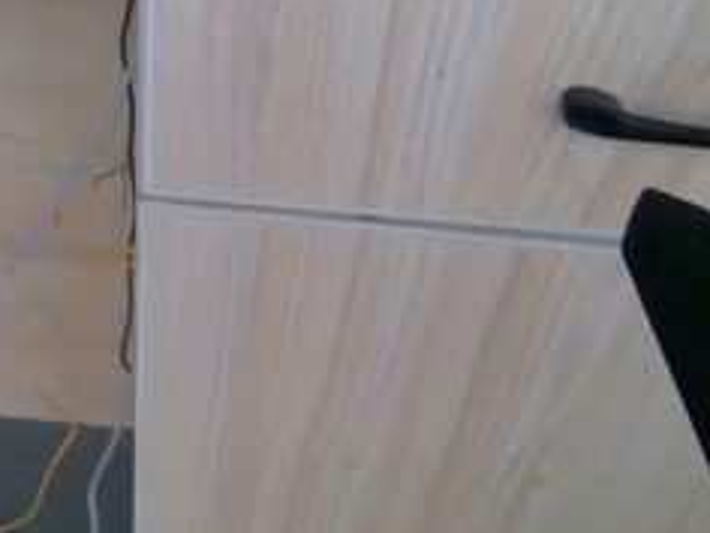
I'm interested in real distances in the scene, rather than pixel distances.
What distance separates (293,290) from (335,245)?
1.36 inches

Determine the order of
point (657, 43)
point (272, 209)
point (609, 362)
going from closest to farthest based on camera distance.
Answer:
point (657, 43)
point (272, 209)
point (609, 362)

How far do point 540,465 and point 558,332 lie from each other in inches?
4.08

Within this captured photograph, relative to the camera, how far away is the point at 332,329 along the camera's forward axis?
19.52 inches

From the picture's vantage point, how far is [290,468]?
22.52 inches

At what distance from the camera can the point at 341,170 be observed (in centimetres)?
43.0

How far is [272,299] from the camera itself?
48.0 cm

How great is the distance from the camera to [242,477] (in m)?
0.576

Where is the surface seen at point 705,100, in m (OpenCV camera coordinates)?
(0.132, -0.064, 0.415)

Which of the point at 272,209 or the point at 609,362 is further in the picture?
the point at 609,362

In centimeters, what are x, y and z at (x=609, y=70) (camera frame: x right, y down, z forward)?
(9.5, -7.4, 40.3)

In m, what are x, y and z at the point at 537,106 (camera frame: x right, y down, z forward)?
(0.070, -0.063, 0.413)

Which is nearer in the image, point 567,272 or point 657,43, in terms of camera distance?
point 657,43

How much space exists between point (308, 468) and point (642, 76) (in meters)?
0.283

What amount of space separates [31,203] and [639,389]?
725 millimetres

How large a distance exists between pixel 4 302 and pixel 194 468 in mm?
667

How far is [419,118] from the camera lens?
1.360 ft

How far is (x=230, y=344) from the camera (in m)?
0.501

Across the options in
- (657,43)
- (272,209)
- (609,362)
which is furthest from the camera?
(609,362)

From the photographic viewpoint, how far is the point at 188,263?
0.463 m

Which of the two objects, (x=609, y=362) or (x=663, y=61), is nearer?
(x=663, y=61)

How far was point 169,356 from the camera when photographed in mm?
506

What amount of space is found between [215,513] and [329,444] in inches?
3.80
